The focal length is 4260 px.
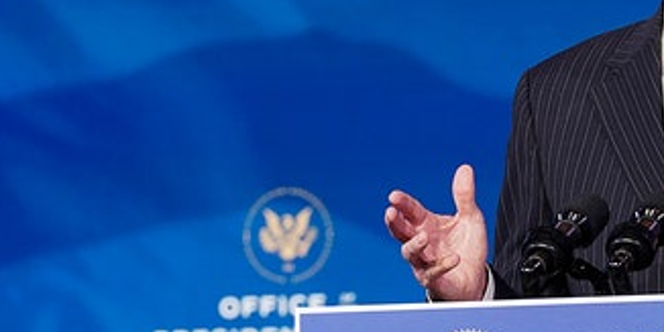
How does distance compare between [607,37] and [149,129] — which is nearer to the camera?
[607,37]

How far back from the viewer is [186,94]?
36.0 ft

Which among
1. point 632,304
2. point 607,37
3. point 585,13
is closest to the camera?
point 632,304

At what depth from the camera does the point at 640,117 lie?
587cm

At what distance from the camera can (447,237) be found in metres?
5.06

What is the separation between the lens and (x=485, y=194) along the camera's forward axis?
10433 mm

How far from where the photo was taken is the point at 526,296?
16.2 feet

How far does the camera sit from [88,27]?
11122mm

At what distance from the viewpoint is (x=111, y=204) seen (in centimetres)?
1110

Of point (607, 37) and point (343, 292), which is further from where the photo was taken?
point (343, 292)

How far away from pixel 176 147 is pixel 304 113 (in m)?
0.38

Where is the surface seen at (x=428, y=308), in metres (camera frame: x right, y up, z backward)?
(0.10, -0.15, -4.51)

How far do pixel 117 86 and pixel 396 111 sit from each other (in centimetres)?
79

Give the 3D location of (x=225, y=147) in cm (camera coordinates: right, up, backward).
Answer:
(-27, 5, -1094)

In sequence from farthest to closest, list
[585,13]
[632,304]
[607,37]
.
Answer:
1. [585,13]
2. [607,37]
3. [632,304]

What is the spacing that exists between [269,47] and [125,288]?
74 centimetres

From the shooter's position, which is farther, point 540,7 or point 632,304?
point 540,7

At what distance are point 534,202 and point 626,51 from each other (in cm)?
28

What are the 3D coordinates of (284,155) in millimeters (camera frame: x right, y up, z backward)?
(-122, 26, -10860)

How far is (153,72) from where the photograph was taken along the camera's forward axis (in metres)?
11.0

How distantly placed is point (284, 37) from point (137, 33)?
42cm

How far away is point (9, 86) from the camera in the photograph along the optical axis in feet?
37.1

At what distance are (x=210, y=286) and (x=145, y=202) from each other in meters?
0.35
